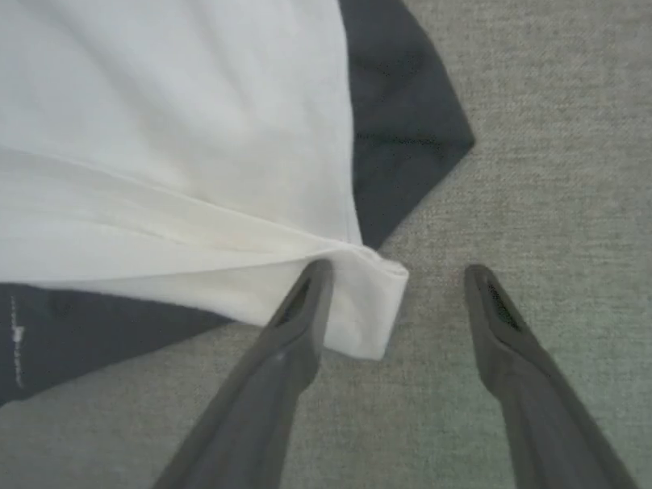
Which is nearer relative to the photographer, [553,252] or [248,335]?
[553,252]

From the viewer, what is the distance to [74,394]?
159 millimetres

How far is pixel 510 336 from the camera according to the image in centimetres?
8.4

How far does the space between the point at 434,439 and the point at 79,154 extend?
14.5cm

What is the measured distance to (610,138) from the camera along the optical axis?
0.10 m

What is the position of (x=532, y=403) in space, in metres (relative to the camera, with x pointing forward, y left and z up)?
(0.070, -0.038, -0.030)

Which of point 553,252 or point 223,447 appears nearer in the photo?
point 223,447

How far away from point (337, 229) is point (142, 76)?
7.6 cm

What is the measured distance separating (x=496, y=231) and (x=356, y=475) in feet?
0.29

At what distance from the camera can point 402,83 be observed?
111 mm

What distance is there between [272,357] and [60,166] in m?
0.11

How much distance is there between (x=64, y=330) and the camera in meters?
0.15

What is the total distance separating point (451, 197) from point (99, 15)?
12.0cm

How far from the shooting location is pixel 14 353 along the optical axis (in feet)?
0.52

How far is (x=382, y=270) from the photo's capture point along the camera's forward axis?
117 mm

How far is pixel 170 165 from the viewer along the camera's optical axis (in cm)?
13.3

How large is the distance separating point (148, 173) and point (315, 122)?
0.06 m

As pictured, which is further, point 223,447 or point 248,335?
point 248,335

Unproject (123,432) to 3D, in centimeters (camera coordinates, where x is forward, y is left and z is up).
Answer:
(15.4, 7.2, -6.8)

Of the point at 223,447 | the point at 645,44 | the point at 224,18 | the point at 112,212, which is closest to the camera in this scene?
the point at 223,447

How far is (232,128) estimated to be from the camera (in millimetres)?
125

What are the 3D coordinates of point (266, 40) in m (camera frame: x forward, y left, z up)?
(0.118, 0.017, 0.060)

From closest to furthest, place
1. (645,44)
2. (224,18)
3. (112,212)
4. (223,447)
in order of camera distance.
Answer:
1. (223,447)
2. (645,44)
3. (224,18)
4. (112,212)
